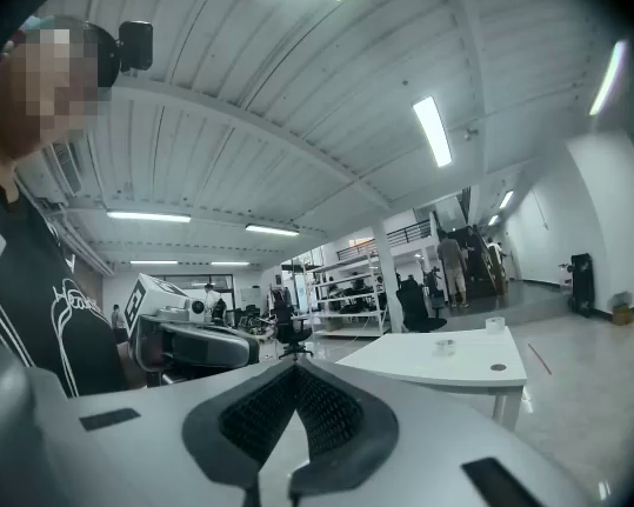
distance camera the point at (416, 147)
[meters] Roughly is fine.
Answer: It's 2.23 m away.
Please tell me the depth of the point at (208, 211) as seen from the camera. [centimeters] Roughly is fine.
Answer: The camera is 272 cm from the point at (208, 211).
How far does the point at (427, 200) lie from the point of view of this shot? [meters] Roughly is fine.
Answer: I'd estimate 3.33 m.
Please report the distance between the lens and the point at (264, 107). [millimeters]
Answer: It's 1381 mm away.
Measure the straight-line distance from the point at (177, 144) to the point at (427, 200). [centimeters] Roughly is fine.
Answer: 415 cm
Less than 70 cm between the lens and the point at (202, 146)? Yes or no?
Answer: no
